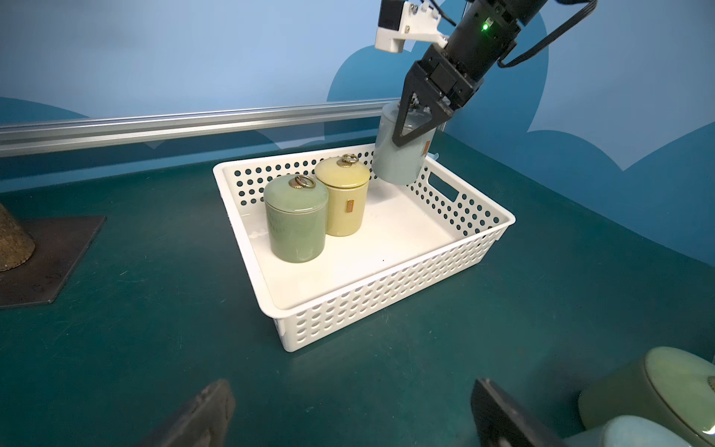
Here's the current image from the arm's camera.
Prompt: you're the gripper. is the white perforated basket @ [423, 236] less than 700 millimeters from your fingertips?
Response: yes

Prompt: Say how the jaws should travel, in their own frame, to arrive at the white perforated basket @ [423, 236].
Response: 113 millimeters right / 86 millimeters down / 300 millimeters forward

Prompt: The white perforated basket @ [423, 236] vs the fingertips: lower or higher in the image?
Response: higher

